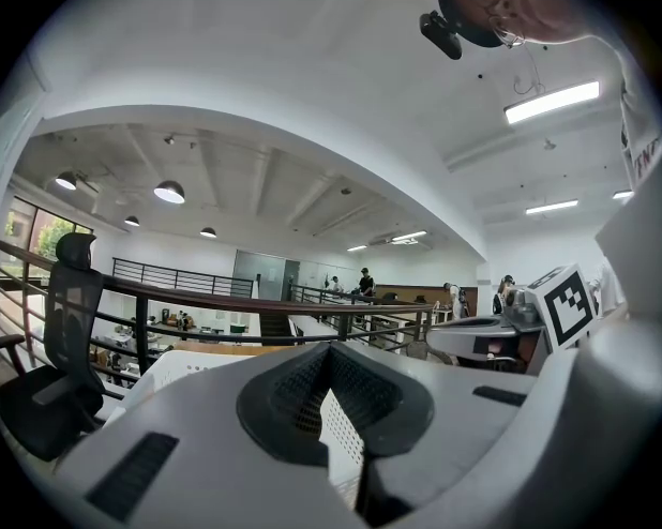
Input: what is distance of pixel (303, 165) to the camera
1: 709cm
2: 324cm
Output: 2
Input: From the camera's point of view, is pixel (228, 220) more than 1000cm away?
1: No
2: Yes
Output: 1
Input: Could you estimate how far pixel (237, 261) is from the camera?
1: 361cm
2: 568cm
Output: 2
